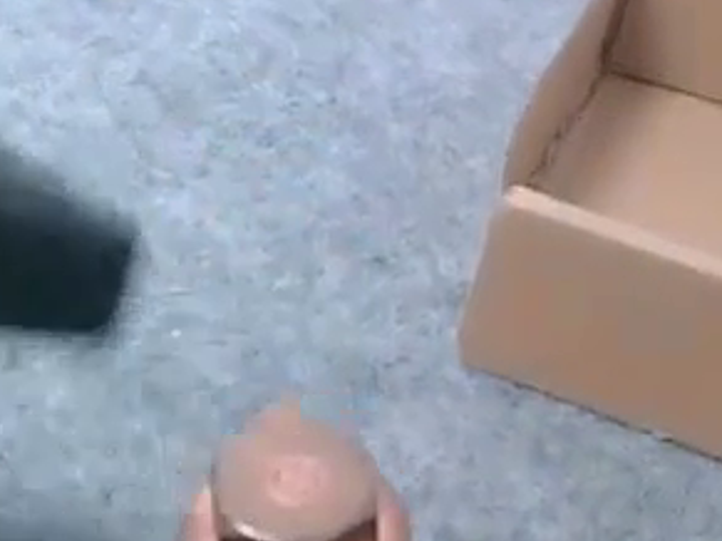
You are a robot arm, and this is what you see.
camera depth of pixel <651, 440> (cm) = 34
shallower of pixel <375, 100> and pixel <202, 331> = pixel <202, 331>
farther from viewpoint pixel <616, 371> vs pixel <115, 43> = pixel <115, 43>
